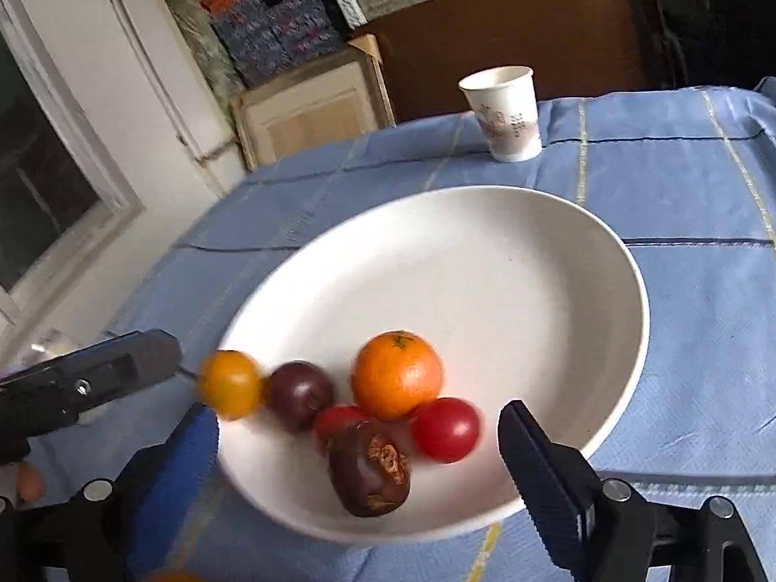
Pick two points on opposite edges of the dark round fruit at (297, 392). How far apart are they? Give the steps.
True size ≈ 3.5 cm
Opposite edges: (275, 414), (322, 370)
Size in pixels = √((322 − 275)² + (414 − 370)²) = 64 px
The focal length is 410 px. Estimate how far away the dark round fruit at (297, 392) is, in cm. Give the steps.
Depth = focal length × true size / size in pixels = 410 × 3.5 / 64 = 22.4 cm
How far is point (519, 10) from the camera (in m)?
0.86
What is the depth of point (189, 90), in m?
1.35
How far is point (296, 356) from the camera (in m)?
0.28
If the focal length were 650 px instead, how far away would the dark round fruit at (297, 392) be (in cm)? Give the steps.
Depth = focal length × true size / size in pixels = 650 × 3.5 / 64 = 35.5 cm
